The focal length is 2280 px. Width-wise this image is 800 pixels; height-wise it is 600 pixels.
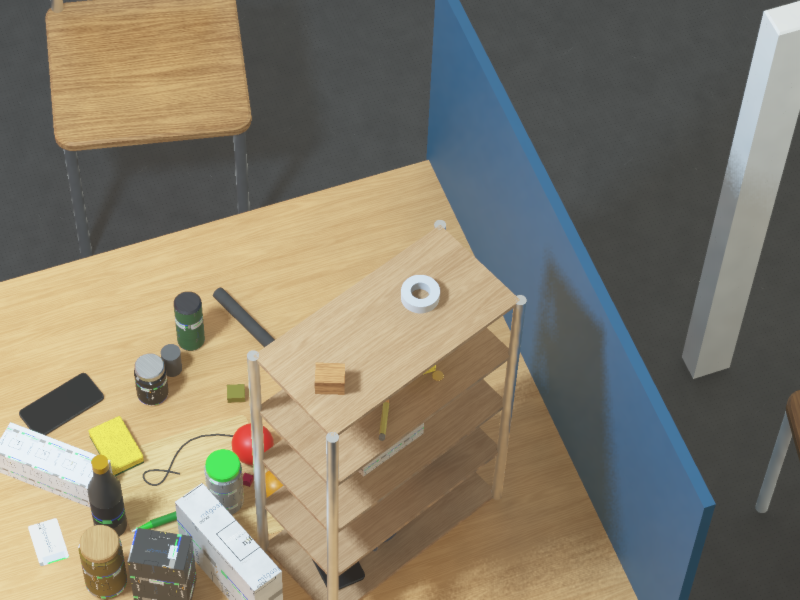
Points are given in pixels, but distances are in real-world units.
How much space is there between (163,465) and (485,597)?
2.127ft

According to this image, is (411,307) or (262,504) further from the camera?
(262,504)

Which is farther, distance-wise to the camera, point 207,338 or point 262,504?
point 207,338

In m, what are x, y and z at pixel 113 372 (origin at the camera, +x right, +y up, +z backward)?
(-0.545, -0.138, -4.343)

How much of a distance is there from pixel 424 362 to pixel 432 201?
102.5cm

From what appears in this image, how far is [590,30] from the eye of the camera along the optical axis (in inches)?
231.17

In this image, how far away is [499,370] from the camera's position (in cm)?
436.6

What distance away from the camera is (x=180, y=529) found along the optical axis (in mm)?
4082

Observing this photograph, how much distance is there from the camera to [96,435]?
4.24 m

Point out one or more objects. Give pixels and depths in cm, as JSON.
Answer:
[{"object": "box", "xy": [162, 566], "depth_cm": 393.4}, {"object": "card", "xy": [48, 542], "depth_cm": 413.8}]

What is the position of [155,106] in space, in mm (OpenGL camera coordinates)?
(-548, 434, -5115)

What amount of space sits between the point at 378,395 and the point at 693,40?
255.8 cm

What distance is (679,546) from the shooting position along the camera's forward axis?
377.9 centimetres

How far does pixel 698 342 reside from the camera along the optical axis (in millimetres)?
5182

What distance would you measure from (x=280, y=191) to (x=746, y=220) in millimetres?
1285

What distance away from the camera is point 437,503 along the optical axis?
4.19m

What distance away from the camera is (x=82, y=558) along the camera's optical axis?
3.98 meters

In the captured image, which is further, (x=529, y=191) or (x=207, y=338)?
(x=207, y=338)
